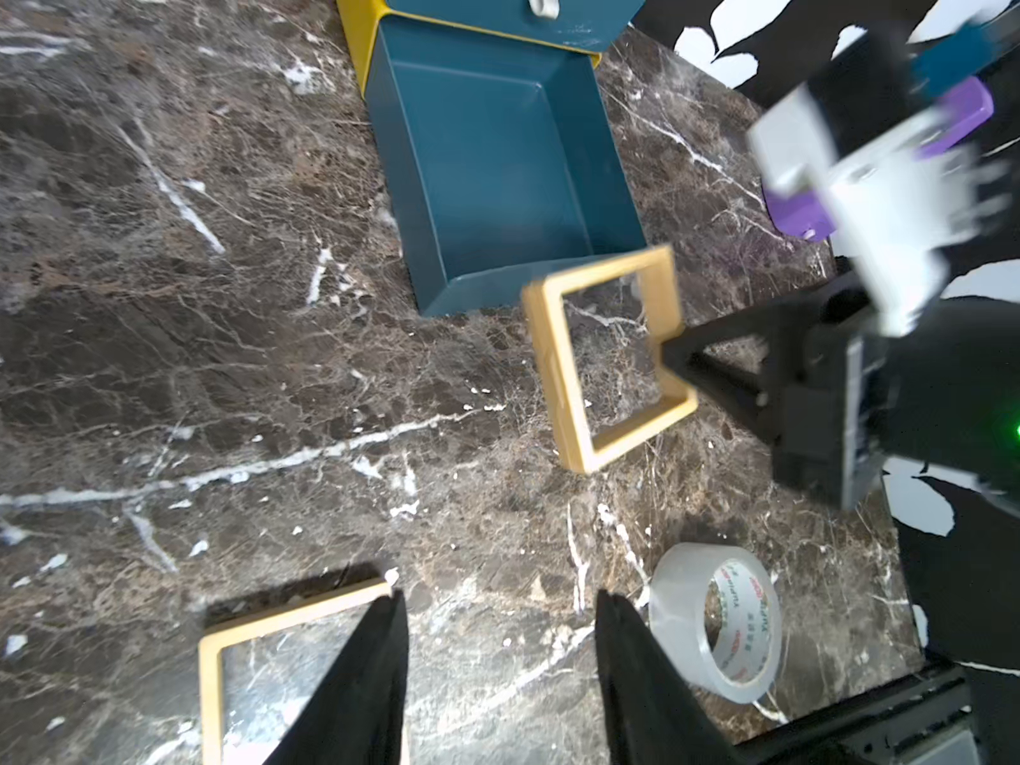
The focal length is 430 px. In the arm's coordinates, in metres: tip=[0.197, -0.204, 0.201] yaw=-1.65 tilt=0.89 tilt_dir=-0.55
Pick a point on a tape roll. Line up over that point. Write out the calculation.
Tape roll: pixel (732, 667)
Spot straight below the gripper: (355, 551)
Offset right in the picture ~ 0.283 m
Offset up in the picture ~ -0.090 m
Picture right, in the arm's axes = (cos(yaw), sin(yaw)) = (cos(-1.65), sin(-1.65)) = (-0.079, -0.997)
Picture up, in the arm's axes = (-sin(yaw), cos(yaw)) = (0.997, -0.079)
Move = offset right * picture right + offset up * picture up = 0.283 * (-0.079, -0.997) + (-0.090) * (0.997, -0.079) = (-0.112, -0.275) m
Target = tip + move = (0.197, -0.204) + (-0.112, -0.275) = (0.085, -0.479) m
Distance to move = sqrt((-0.112)**2 + (-0.275)**2) = 0.297 m
Lined up before moving (within 0.02 m)? 0.297 >= 0.02, so no
